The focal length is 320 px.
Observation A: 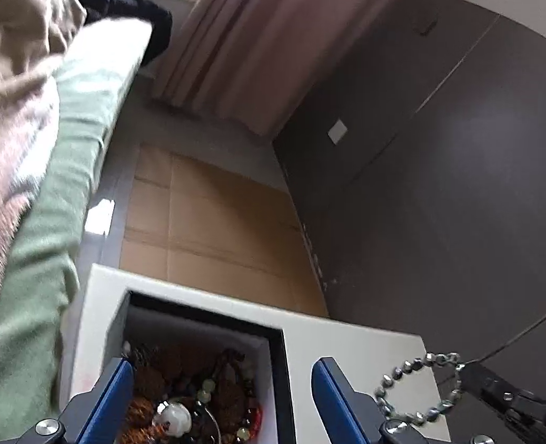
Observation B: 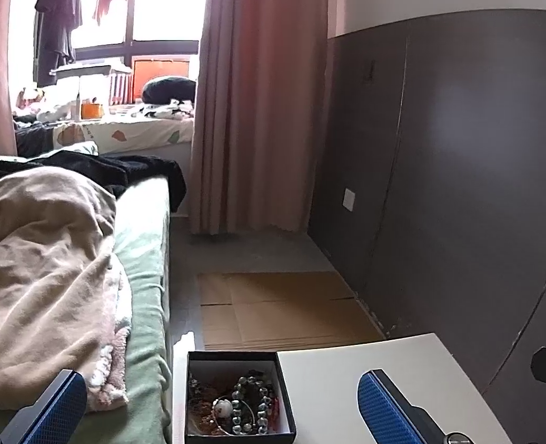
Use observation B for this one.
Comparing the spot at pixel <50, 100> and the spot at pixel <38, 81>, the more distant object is the spot at pixel <50, 100>.
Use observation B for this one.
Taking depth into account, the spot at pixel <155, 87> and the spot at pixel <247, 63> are 59.3 centimeters apart.
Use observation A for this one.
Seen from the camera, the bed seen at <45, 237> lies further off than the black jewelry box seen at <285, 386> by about 3.5 centimeters.
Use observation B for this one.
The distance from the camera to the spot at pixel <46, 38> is 146.2 centimeters.
